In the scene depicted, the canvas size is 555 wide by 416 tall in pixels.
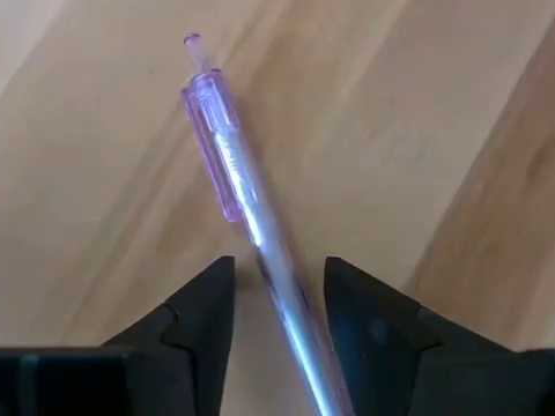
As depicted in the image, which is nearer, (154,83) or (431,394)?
(431,394)

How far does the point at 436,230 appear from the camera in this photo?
11.5 centimetres

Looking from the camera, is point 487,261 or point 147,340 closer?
point 147,340

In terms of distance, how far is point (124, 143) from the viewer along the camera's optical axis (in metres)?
0.11

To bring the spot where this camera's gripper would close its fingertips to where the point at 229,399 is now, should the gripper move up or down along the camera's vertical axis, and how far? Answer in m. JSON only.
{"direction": "down", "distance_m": 0.034}

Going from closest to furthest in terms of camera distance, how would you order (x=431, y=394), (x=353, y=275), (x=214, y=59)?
(x=431, y=394) < (x=353, y=275) < (x=214, y=59)

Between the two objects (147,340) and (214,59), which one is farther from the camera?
(214,59)

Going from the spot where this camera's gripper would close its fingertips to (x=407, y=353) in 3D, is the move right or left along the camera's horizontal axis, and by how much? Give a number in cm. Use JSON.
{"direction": "right", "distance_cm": 1.9}

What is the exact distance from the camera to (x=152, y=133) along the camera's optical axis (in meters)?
0.11

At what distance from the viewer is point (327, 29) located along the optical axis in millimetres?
117

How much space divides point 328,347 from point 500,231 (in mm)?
62

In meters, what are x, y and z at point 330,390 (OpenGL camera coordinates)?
(0.015, -0.051, -0.106)

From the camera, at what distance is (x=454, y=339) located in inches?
2.49

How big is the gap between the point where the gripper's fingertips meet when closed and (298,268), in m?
0.005

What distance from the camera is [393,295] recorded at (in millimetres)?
81

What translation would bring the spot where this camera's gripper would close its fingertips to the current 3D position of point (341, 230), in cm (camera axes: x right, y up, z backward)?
(1.6, 1.3, -0.2)

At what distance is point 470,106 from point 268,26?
0.220 ft

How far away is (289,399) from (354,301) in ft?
0.14

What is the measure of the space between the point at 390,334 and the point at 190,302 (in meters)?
0.04

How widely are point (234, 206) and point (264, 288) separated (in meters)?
0.03

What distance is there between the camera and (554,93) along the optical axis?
124 mm

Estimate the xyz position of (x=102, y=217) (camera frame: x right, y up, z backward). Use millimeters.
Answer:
(-51, -3, -104)

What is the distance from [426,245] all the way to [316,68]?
63 millimetres

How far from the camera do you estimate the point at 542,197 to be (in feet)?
0.39

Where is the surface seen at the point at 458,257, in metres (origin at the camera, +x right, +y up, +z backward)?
(0.054, -0.015, -0.115)

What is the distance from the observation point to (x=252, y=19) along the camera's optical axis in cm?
11.5

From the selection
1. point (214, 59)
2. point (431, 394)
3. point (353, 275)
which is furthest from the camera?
point (214, 59)
